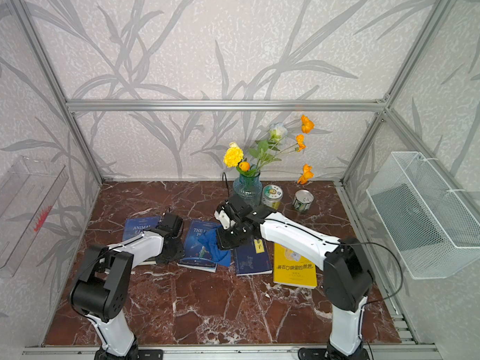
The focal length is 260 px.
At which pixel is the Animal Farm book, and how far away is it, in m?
(132, 227), 1.055 m
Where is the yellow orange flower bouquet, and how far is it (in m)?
(308, 173), 0.918 m
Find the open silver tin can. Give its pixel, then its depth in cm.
(303, 200), 108.8 cm
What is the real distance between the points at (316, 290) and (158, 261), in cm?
55.4
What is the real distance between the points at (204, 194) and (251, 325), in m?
0.581
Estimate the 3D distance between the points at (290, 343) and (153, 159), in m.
0.905
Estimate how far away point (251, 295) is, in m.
0.887
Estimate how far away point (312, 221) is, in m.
1.086
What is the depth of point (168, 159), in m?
1.183
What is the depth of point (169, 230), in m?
0.782
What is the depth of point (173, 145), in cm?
112.9
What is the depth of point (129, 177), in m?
1.265
